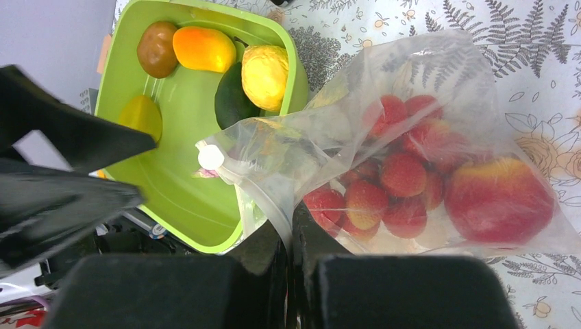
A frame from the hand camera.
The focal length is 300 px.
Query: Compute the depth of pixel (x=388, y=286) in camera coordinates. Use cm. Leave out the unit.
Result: 3.1
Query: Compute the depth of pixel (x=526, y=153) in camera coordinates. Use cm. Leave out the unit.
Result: 25.9
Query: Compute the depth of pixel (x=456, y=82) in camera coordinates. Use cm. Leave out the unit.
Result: 28.5
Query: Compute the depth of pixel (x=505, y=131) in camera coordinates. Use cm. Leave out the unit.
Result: 26.7
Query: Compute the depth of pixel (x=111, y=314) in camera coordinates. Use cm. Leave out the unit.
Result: 3.0
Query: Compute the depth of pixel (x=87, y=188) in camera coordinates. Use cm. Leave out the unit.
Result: 17.5
